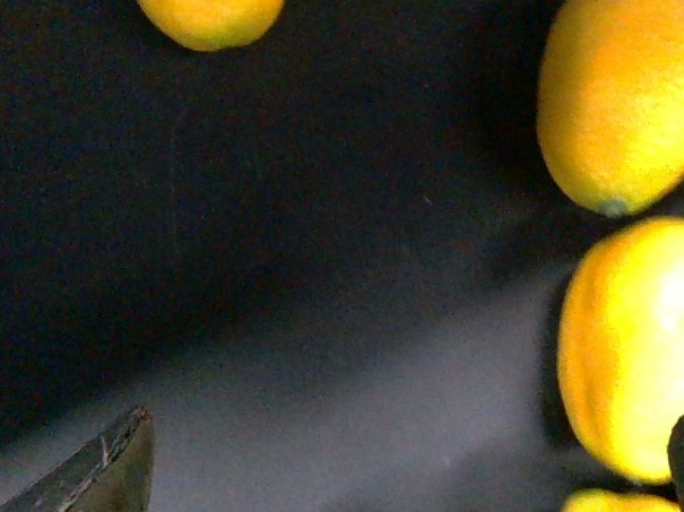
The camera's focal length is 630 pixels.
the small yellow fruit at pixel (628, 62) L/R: Right
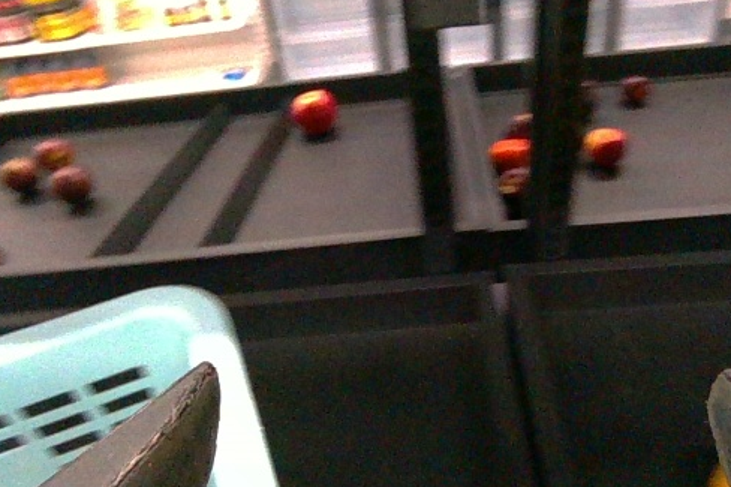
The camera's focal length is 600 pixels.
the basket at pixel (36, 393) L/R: Left
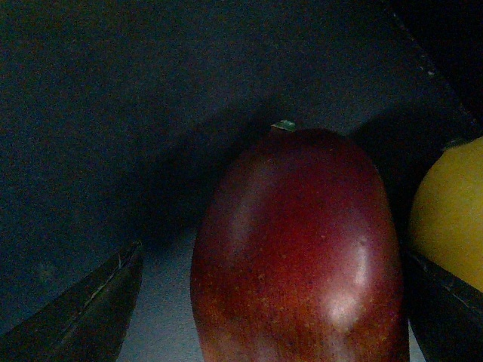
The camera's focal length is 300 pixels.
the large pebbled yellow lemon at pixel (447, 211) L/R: Right
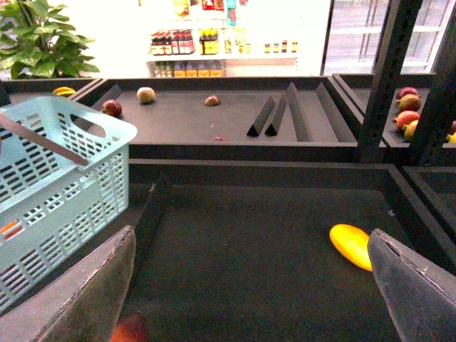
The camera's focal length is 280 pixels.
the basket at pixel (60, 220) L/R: Left
